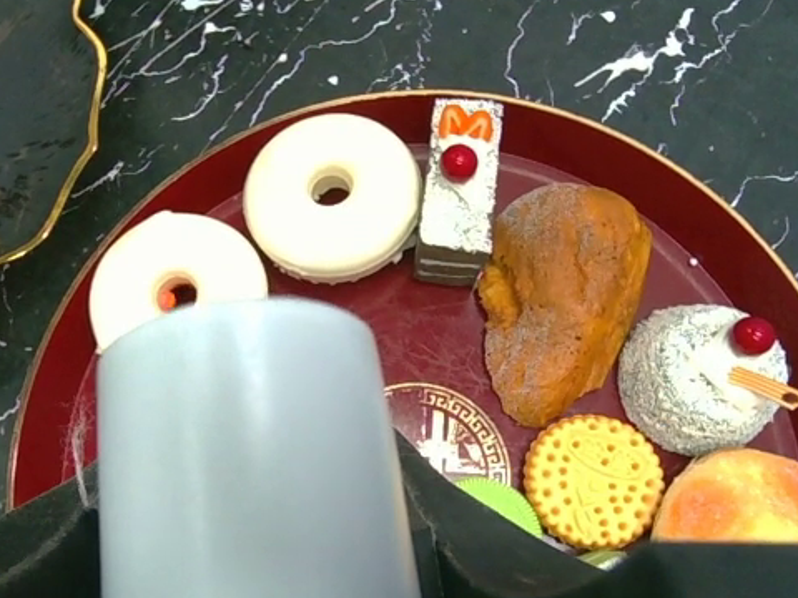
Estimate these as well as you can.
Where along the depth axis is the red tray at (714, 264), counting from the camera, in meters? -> 0.275 m
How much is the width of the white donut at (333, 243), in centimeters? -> 6.8 cm
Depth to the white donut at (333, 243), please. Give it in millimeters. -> 271 mm
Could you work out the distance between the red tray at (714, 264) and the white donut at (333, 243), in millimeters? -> 147 mm
